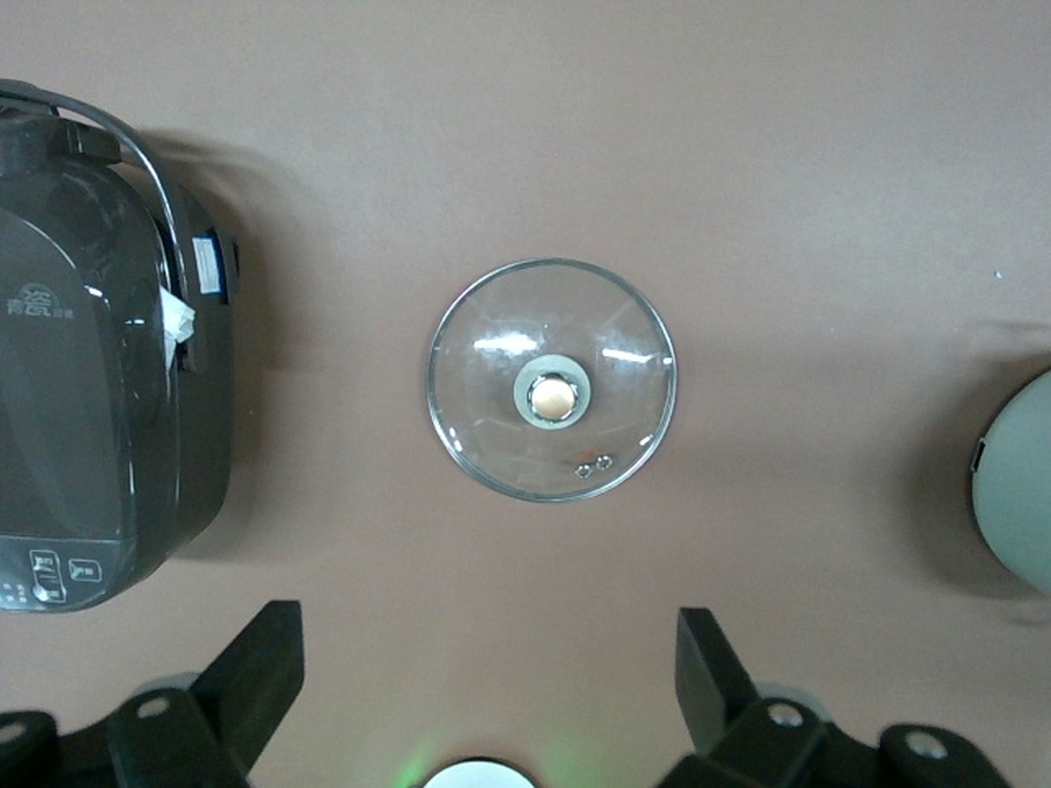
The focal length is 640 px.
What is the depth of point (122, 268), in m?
0.435
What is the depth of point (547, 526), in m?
0.651
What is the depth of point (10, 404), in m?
0.430
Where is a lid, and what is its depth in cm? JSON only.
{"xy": [552, 357], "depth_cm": 59.6}
